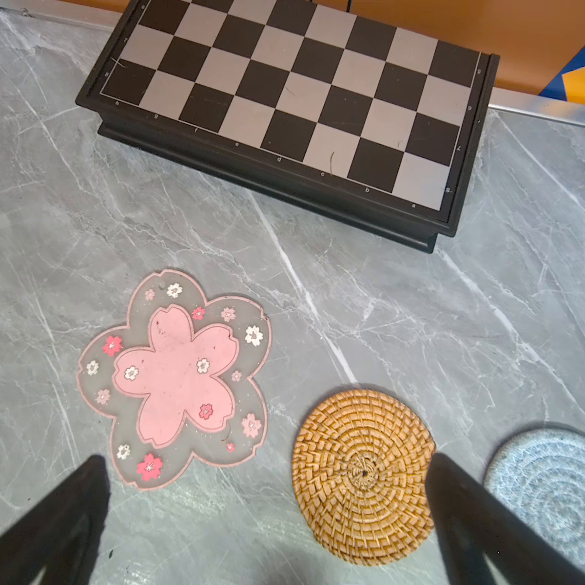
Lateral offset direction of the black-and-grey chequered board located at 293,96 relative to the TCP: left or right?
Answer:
Right.
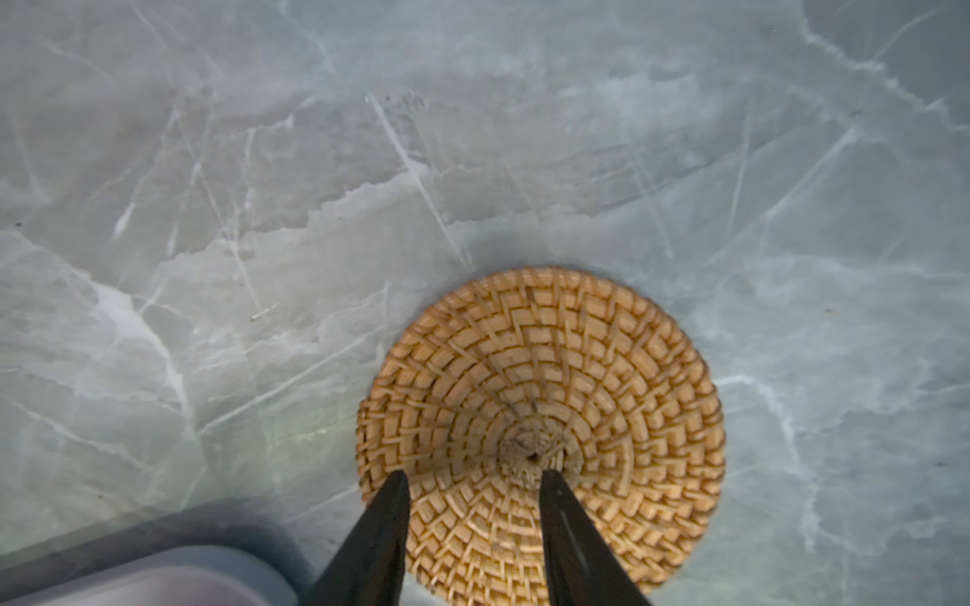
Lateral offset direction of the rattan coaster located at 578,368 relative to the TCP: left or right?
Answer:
Right.
